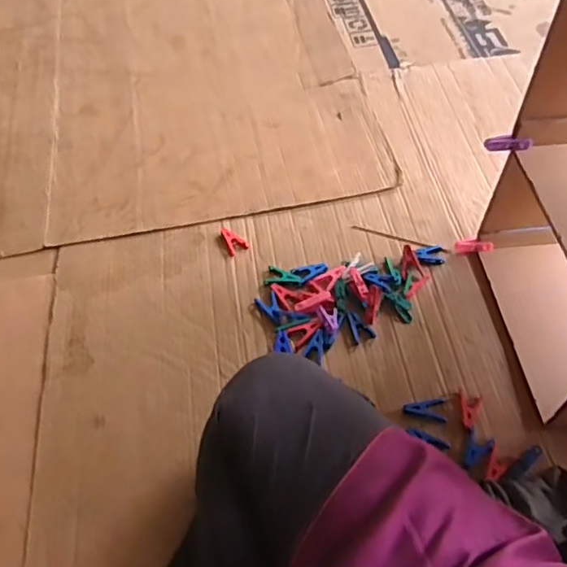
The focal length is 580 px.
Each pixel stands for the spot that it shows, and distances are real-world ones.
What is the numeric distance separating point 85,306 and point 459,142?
2.171ft

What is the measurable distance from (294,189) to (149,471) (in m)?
0.493

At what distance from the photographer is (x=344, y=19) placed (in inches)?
47.87

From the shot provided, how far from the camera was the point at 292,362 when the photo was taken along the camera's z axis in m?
0.610

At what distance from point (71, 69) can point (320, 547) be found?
103.9 cm

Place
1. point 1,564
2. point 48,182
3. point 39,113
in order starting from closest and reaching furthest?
point 1,564 < point 48,182 < point 39,113

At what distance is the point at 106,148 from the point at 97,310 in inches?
13.43

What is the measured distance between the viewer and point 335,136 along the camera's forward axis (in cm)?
101.9

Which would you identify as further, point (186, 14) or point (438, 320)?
point (186, 14)

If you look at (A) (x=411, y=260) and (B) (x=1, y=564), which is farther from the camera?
(A) (x=411, y=260)

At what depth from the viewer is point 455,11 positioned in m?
1.212

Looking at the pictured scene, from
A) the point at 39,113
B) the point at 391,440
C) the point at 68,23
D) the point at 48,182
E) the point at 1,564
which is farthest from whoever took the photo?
the point at 68,23

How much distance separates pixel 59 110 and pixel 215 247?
467 mm

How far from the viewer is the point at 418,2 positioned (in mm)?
1236

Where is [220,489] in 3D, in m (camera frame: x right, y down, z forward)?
(-0.062, 0.202, 0.573)

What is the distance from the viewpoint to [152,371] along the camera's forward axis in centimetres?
77.4

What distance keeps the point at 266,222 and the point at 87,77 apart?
52.9 centimetres

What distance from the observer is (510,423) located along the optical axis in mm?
707

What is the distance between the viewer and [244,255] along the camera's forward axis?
34.64 inches

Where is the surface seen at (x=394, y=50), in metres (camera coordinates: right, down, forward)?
(0.218, -0.455, 1.144)

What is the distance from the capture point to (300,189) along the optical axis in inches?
37.67

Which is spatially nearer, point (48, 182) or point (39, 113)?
point (48, 182)

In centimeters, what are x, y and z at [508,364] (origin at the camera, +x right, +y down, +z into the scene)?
(29.1, 10.4, 75.4)
